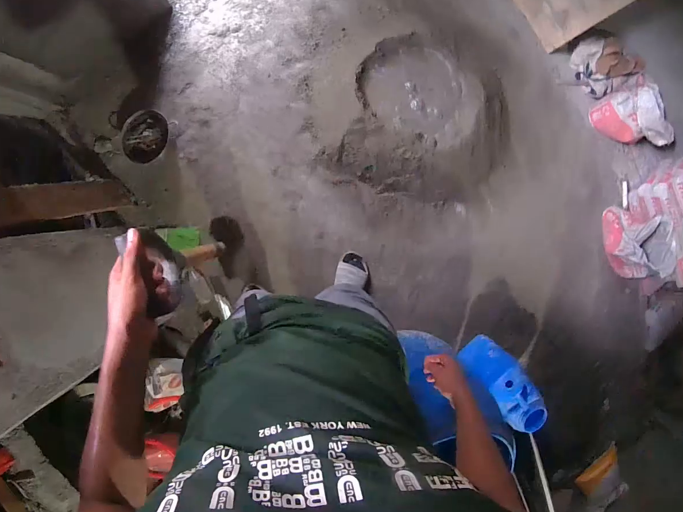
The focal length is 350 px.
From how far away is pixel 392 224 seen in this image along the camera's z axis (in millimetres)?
1377

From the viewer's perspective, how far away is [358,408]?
0.339 meters

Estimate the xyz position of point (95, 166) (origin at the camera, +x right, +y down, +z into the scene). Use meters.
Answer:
(-1.069, -0.399, 1.237)

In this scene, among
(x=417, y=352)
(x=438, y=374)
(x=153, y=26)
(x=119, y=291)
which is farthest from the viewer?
(x=153, y=26)

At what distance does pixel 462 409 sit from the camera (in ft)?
1.779

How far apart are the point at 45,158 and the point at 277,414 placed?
4.920 ft

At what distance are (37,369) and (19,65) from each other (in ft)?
4.264

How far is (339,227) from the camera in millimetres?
1390

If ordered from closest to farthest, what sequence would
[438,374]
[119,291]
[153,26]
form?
1. [119,291]
2. [438,374]
3. [153,26]

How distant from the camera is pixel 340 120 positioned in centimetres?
126.9

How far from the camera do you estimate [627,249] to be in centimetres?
124.2

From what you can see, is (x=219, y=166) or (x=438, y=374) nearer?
(x=438, y=374)

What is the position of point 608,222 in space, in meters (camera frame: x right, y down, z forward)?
(1.320, -0.158, 1.356)

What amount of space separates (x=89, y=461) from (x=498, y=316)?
1.551 meters

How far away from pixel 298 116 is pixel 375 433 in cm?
124.5

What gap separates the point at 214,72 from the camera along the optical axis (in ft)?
4.152

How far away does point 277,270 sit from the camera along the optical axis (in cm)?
143.7

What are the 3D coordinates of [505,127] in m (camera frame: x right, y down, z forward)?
(0.703, -0.531, 1.303)

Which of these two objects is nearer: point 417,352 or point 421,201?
point 417,352

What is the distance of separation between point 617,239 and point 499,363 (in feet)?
2.931

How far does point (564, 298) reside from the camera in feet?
4.649

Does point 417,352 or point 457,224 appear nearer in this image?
point 417,352

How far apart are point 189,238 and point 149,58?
0.846 metres
